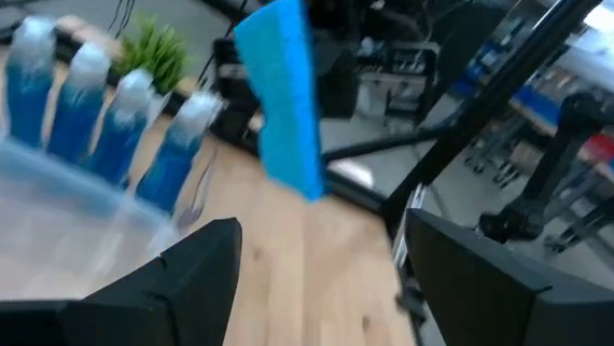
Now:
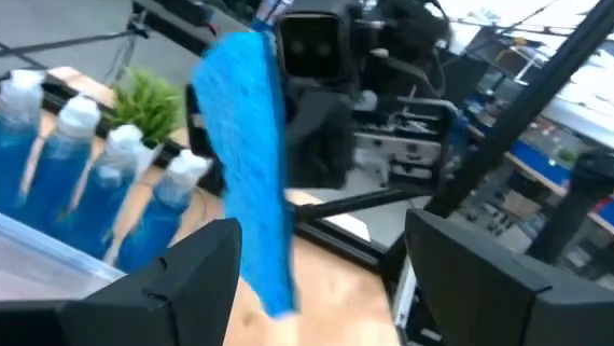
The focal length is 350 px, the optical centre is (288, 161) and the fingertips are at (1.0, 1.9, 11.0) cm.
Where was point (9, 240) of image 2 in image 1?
[38, 177]
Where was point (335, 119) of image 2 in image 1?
[342, 64]
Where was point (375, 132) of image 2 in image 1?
[373, 72]
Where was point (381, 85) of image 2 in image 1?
[379, 33]
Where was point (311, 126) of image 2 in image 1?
[324, 70]
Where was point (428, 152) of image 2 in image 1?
[416, 88]
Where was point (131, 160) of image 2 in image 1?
[144, 105]
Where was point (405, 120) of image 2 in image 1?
[398, 62]
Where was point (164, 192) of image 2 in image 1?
[176, 135]
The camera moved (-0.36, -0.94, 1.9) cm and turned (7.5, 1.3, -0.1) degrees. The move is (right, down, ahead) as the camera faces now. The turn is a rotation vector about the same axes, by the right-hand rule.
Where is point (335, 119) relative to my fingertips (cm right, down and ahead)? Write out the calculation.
Same point in image 1: (342, 64)
Lens distortion: small
With the camera's turn undone = (342, 64) rotated by (-7.5, -1.3, 0.1) degrees = (333, 112)
Shift in y = 112 - 119 = -7 px, too small to triangulate
Depth ≈ 20.4 cm
Right of the camera = (x - centre x) × depth / focal length = (335 - 288) × 20.4 / 350 = 2.7 cm
Down from the camera = (y - centre y) × depth / focal length = (119 - 161) × 20.4 / 350 = -2.4 cm
From the fingertips = (right, down, depth) - fingertips = (2.7, -2.4, 20.4) - (1.0, 1.9, 11.0) = (1.7, -4.3, 9.4) cm
Would closing now pinch that exact spot? no
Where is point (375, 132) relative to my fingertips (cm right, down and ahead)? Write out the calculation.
Same point in image 1: (373, 72)
Lens distortion: small
With the camera's turn undone = (373, 72) rotated by (-7.5, -1.3, 0.1) degrees = (363, 120)
Shift in x = 363 - 375 = -12 px
Pixels from centre = 363 - 288 = 75 px
Depth = (focal length × move right - pixels from centre × move ahead) / shift = (350 × (-0.36) - 75 × 1.9) / (-12) = (-126 - 142.5) / (-12) = -268.5 / (-12) = 22.4 cm
Right of the camera = (x - centre x) × depth / focal length = (375 - 288) × 22.4 / 350 = 5.6 cm
Down from the camera = (y - centre y) × depth / focal length = (132 - 161) × 22.4 / 350 = -1.9 cm
From the fingertips = (right, down, depth) - fingertips = (5.6, -1.9, 22.4) - (1.0, 1.9, 11.0) = (4.6, -3.8, 11.4) cm
Would closing now pinch that exact spot? no
